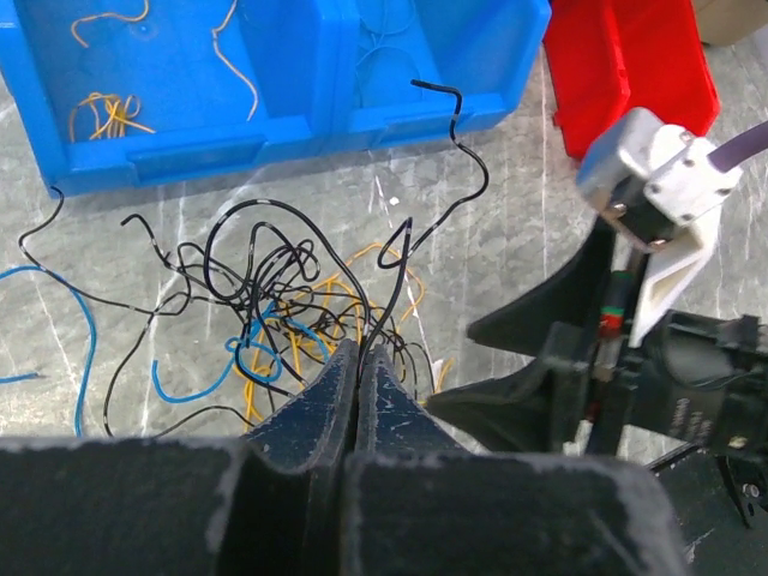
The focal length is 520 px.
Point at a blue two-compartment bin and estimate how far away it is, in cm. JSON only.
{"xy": [330, 57], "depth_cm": 27.5}
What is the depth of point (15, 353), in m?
0.268
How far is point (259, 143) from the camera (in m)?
0.294
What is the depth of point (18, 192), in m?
0.285
